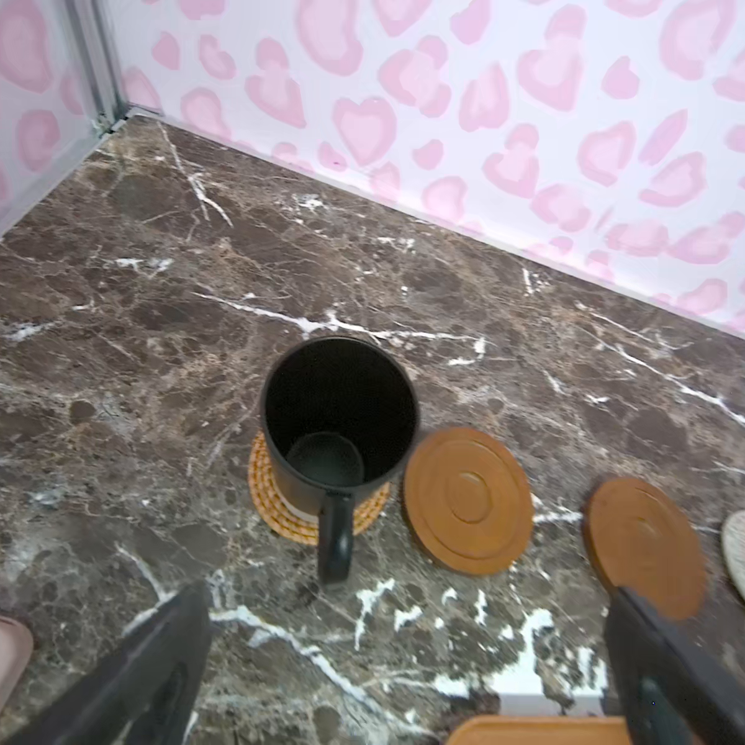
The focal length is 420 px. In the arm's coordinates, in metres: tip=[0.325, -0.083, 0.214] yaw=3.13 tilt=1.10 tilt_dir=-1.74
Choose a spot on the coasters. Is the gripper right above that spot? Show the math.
Coasters: at (467, 500)
Where the gripper would land: (304, 659)
Offset right in the image ≈ 0.114 m
Offset up in the image ≈ 0.098 m
Image right, in the arm's axes = (cos(yaw), sin(yaw)) = (cos(3.13), sin(3.13)) = (-1.000, 0.012)
Image up, in the arm's axes = (-sin(yaw), cos(yaw)) = (-0.012, -1.000)
Move = offset right × image right + offset up × image up = 0.114 × (-1.000, 0.012) + 0.098 × (-0.012, -1.000) = (-0.115, -0.097) m
Goal = tip + move = (0.325, -0.083) + (-0.115, -0.097) = (0.210, -0.180) m
Distance to move = √((-0.115)² + (-0.097)²) = 0.150 m
Lined up (within 0.02 m)? 0.150 ≥ 0.02, so no
